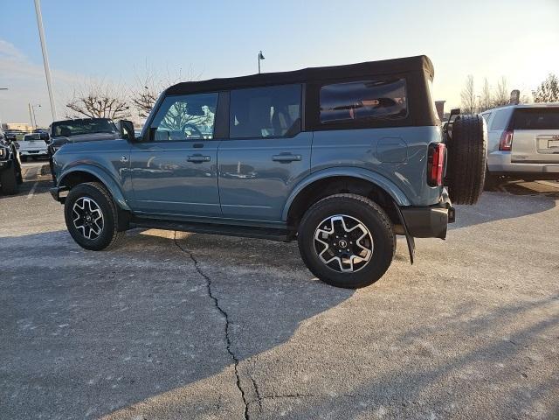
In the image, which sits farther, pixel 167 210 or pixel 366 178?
pixel 167 210

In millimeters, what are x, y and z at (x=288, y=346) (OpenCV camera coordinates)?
(61, 917, 2662)

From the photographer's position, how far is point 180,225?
4418 millimetres

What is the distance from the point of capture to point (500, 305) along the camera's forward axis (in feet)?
10.6

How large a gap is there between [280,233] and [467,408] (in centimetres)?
222

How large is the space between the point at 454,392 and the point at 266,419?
104 cm

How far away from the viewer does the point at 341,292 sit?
3502 mm

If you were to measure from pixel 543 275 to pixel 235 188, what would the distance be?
3152 millimetres

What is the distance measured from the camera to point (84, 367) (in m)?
2.47

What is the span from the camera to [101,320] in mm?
3062

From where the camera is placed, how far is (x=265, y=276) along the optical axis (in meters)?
3.93

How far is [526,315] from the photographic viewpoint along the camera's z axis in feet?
10.0

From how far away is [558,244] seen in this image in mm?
4914

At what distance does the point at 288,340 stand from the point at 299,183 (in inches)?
59.0

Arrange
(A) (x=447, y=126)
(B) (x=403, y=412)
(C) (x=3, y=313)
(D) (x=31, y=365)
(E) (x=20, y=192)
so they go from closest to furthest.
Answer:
(B) (x=403, y=412)
(D) (x=31, y=365)
(C) (x=3, y=313)
(A) (x=447, y=126)
(E) (x=20, y=192)

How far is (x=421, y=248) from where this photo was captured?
4781 mm

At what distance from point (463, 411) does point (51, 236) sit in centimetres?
556

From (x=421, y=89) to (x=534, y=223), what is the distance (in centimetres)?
399

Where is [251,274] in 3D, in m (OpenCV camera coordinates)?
(-0.28, 0.64, 3.99)

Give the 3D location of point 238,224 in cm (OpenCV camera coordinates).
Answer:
(-43, 15, 417)

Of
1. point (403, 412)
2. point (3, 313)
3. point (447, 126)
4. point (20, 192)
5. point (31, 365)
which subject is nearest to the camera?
point (403, 412)

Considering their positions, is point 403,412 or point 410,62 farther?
point 410,62

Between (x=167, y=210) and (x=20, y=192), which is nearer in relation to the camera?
(x=167, y=210)
